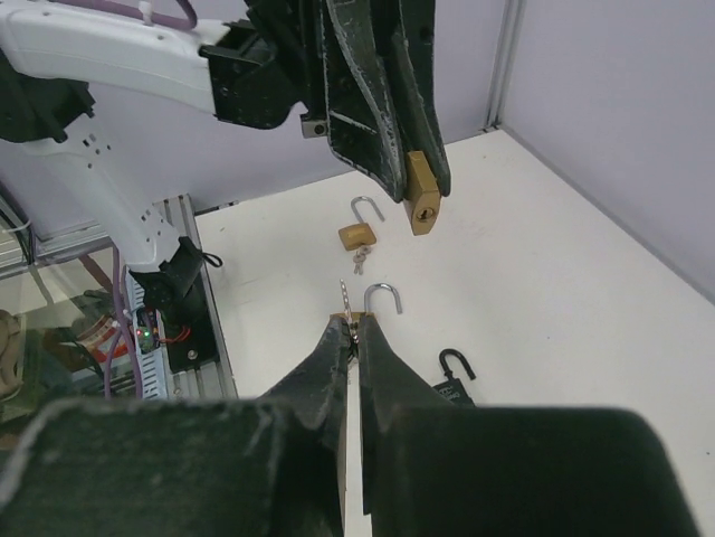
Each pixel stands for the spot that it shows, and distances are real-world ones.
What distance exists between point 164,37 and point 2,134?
8.13 inches

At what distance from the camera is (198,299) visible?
663mm

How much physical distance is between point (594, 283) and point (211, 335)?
23.76 inches

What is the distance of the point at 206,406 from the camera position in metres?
0.035

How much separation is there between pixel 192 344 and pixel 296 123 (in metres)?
0.481

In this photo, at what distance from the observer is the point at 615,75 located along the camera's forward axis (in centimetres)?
71.8

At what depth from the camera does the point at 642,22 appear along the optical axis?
64.9 centimetres

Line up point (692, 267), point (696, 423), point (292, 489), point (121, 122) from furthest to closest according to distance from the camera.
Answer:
point (121, 122) > point (692, 267) > point (696, 423) > point (292, 489)

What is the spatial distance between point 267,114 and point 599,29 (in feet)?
2.193

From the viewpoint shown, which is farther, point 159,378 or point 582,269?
point 582,269

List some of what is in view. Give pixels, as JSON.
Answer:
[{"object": "blade", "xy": [346, 300]}]

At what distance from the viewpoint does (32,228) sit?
80.0 cm

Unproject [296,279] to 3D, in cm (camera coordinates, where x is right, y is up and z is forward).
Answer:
(-10.4, -1.2, 72.3)

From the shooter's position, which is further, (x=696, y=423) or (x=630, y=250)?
(x=630, y=250)

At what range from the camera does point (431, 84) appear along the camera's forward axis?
0.209 metres

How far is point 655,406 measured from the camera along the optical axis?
55.4 centimetres

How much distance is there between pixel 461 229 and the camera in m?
0.782

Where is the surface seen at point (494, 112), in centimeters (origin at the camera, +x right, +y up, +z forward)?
(32.0, 37.7, 102.5)
